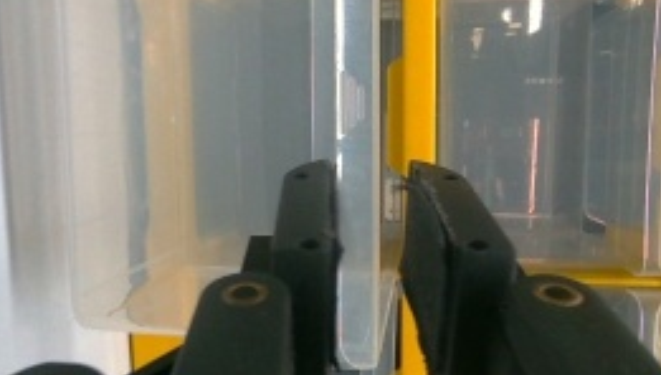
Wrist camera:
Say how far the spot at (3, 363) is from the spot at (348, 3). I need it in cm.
13.9
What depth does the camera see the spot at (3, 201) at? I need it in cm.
15.3
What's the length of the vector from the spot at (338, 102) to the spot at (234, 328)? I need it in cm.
4.1
